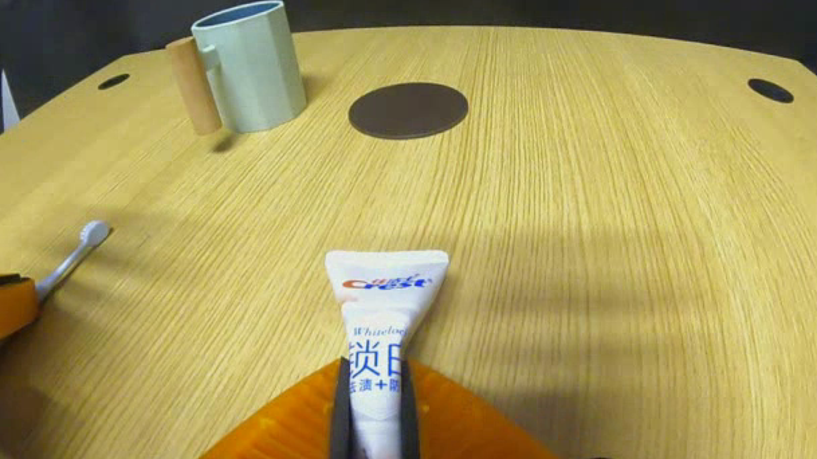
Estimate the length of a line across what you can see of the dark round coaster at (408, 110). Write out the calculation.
Physical span ≈ 9.1 cm
Opposite edges: (348, 117), (468, 104)
Span in pixels = sqrt((468 - 348)^2 + (117 - 104)^2) = 121 px
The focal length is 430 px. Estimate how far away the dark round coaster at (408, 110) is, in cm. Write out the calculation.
Depth = focal length * physical span / span in pixels = 430 * 9.1 / 121 = 32.3 cm
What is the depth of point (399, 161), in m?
0.265
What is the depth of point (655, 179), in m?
0.215
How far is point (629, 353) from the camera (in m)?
0.134
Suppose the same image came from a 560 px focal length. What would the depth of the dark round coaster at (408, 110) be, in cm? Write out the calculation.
Depth = focal length * physical span / span in pixels = 560 * 9.1 / 121 = 42.1 cm
